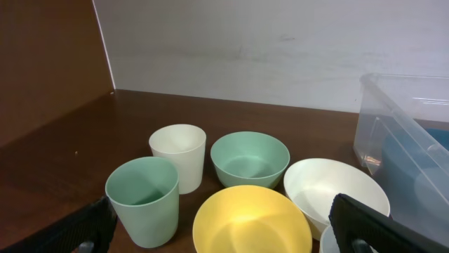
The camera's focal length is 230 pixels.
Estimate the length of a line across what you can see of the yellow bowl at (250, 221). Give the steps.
Actual size ≈ 11.9 cm
Edges: (194, 219), (305, 219)
Size in pixels = 305 - 194 = 111 px
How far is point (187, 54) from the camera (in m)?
0.62
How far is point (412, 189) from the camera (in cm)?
25.0
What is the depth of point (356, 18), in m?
0.49
